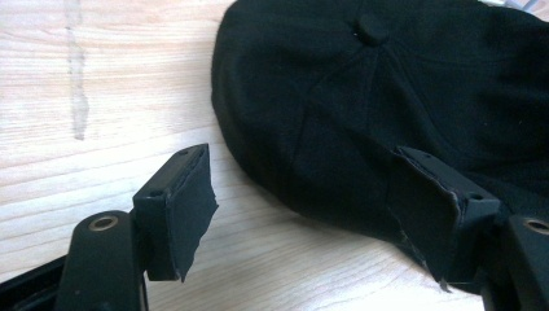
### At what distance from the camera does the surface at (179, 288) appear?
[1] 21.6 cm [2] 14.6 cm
[2] 14.6 cm

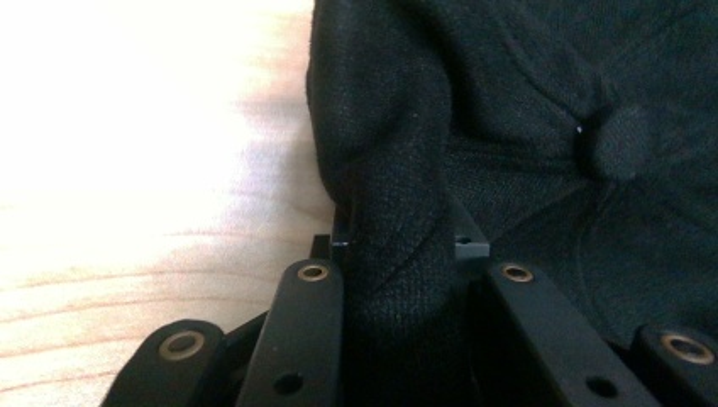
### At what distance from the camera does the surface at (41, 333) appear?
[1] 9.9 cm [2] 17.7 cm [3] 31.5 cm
[1] 9.9 cm

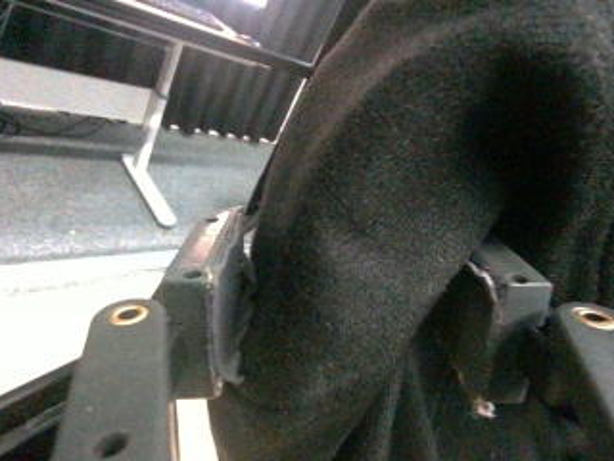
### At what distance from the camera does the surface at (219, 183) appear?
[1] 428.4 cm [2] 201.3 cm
[2] 201.3 cm

